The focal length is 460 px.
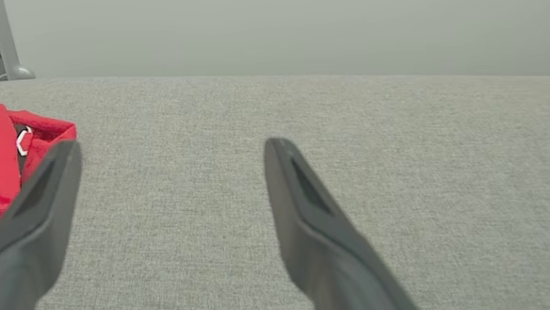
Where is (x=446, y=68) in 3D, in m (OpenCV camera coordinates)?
(0.234, -0.124, 0.715)

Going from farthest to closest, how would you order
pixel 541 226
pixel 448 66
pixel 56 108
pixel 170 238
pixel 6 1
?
pixel 448 66 → pixel 6 1 → pixel 56 108 → pixel 541 226 → pixel 170 238

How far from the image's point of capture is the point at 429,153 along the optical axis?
0.365 metres

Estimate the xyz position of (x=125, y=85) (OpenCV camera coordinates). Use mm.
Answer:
(-144, -69, 432)

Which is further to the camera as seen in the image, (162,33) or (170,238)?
(162,33)

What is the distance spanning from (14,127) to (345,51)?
500mm

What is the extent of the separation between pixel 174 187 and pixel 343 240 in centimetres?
24.0

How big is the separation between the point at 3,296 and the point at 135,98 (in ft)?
1.178

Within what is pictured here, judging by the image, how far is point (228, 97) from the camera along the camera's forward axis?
415 millimetres

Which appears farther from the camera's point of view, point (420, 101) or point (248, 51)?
point (248, 51)

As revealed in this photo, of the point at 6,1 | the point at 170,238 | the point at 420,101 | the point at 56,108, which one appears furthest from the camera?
the point at 6,1

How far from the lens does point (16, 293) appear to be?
0.064 metres

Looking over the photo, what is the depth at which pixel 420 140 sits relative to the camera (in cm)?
37.9

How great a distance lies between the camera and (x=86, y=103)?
0.391m

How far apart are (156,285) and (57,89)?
26.1 centimetres

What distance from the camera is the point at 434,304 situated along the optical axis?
0.263 meters

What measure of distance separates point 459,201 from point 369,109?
116 mm

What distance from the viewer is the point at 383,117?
404 mm

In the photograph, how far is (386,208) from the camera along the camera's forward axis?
1.029ft

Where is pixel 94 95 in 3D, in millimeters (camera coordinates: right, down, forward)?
(-167, -56, 406)

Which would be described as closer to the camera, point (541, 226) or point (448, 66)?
point (541, 226)

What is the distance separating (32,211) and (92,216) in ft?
0.722

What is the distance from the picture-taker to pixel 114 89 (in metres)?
0.421
